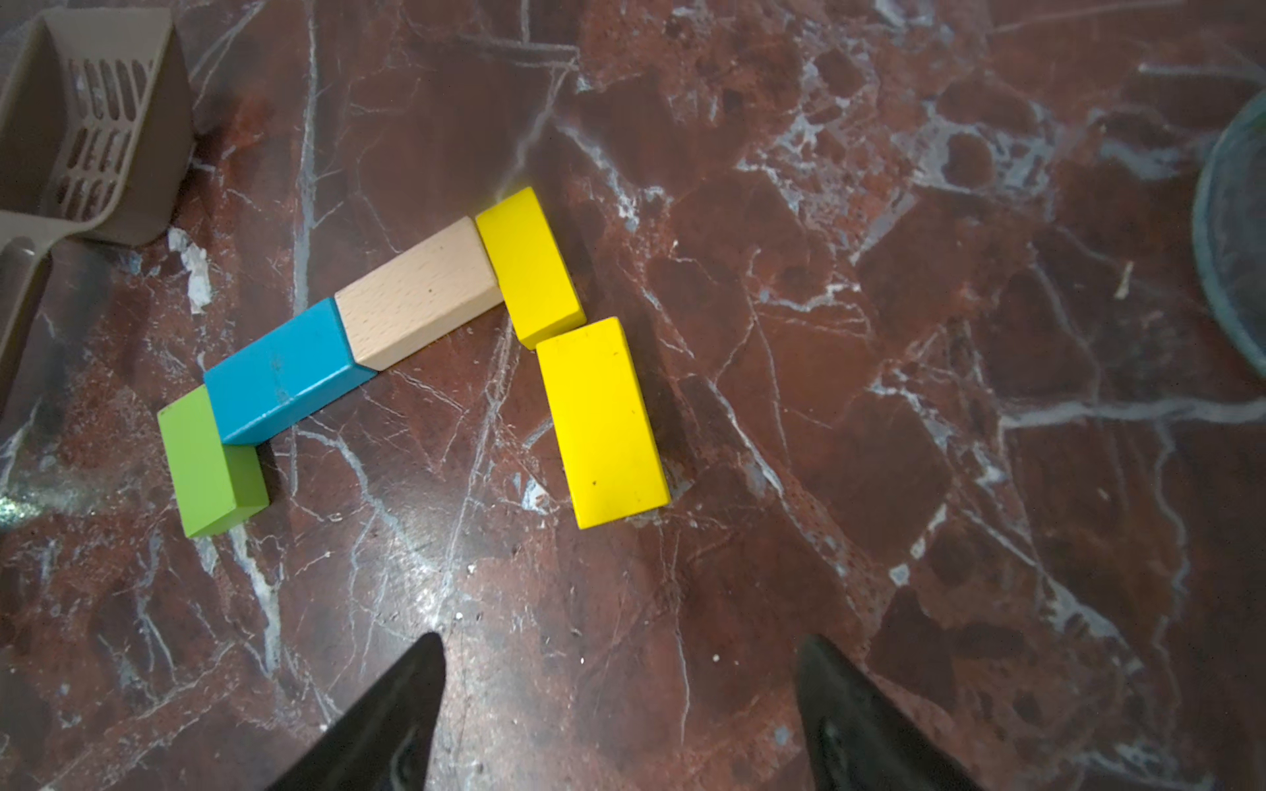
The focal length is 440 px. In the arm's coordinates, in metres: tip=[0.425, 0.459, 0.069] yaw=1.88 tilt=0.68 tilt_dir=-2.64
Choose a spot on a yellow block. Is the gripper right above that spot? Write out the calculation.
Yellow block: at (613, 468)
Spot straight below the gripper: (646, 595)
Offset right in the image ≈ -0.009 m
Offset up in the image ≈ 0.038 m
Image right, in the arm's axes = (cos(yaw), sin(yaw)) = (cos(1.88), sin(1.88)) = (-0.304, 0.953)
Image up, in the arm's axes = (-sin(yaw), cos(yaw)) = (-0.953, -0.304)
Move = offset right × image right + offset up × image up = -0.009 × (-0.304, 0.953) + 0.038 × (-0.953, -0.304) = (-0.033, -0.020) m
New position = tip + move = (0.425, 0.459) + (-0.033, -0.020) = (0.392, 0.439) m
Distance to move = √((-0.033)² + (-0.020)²) = 0.039 m
Lined up (within 0.02 m)? 0.039 ≥ 0.02, so no
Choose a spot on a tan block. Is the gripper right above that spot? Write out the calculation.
Tan block: at (432, 287)
Spot straight below the gripper: (646, 595)
Offset right in the image ≈ -0.077 m
Offset up in the image ≈ 0.099 m
Image right, in the arm's axes = (cos(yaw), sin(yaw)) = (cos(1.88), sin(1.88)) = (-0.304, 0.953)
Image up, in the arm's axes = (-sin(yaw), cos(yaw)) = (-0.953, -0.304)
Move = offset right × image right + offset up × image up = -0.077 × (-0.304, 0.953) + 0.099 × (-0.953, -0.304) = (-0.071, -0.103) m
New position = tip + move = (0.425, 0.459) + (-0.071, -0.103) = (0.354, 0.356) m
Distance to move = √((-0.071)² + (-0.103)²) = 0.125 m
Lined up (within 0.02 m)? 0.125 ≥ 0.02, so no
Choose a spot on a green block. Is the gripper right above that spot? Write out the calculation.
Green block: at (217, 476)
Spot straight below the gripper: (646, 595)
Offset right in the image ≈ -0.159 m
Offset up in the image ≈ 0.035 m
Image right, in the arm's axes = (cos(yaw), sin(yaw)) = (cos(1.88), sin(1.88)) = (-0.304, 0.953)
Image up, in the arm's axes = (-sin(yaw), cos(yaw)) = (-0.953, -0.304)
Move = offset right × image right + offset up × image up = -0.159 × (-0.304, 0.953) + 0.035 × (-0.953, -0.304) = (0.015, -0.162) m
New position = tip + move = (0.425, 0.459) + (0.015, -0.162) = (0.440, 0.297) m
Distance to move = √(0.015² + (-0.162)²) = 0.163 m
Lined up (within 0.02 m)? 0.163 ≥ 0.02, so no
